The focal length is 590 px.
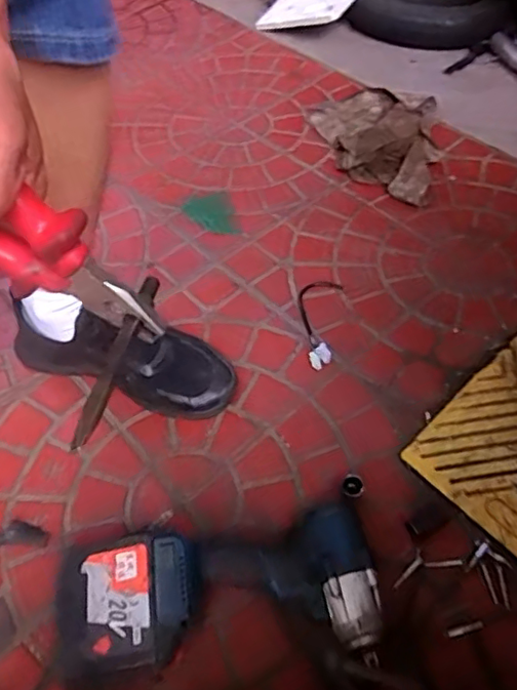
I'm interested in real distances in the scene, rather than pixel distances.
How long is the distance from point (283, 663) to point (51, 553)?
0.252m

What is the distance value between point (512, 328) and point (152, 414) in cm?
46.1

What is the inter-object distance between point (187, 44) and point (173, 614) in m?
1.128

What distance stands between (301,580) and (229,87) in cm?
92.8

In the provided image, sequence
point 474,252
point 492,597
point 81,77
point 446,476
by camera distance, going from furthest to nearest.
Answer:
point 474,252 → point 446,476 → point 492,597 → point 81,77

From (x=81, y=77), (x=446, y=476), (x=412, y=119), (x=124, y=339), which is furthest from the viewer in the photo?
(x=412, y=119)

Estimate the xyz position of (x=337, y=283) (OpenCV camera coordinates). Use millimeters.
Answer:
(111, -86, 810)

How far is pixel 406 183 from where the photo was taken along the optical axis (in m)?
0.895

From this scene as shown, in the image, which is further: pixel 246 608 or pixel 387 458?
pixel 387 458

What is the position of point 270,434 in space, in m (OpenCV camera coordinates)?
(0.014, 0.102, 0.678)

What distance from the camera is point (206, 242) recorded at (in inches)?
34.07

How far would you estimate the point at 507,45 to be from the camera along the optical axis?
114.3cm

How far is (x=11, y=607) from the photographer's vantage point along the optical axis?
1.902ft

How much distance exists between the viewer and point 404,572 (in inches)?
22.75

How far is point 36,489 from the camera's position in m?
0.657

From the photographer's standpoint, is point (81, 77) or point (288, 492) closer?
point (81, 77)

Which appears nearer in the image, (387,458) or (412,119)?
(387,458)

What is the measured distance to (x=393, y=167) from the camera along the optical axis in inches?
36.17

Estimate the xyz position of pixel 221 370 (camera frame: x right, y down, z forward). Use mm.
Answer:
(-44, 30, 696)

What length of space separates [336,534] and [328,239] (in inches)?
18.33

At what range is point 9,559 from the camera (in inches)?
23.74

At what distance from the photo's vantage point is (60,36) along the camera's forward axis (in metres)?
0.395

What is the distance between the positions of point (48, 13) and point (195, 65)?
88.3 cm
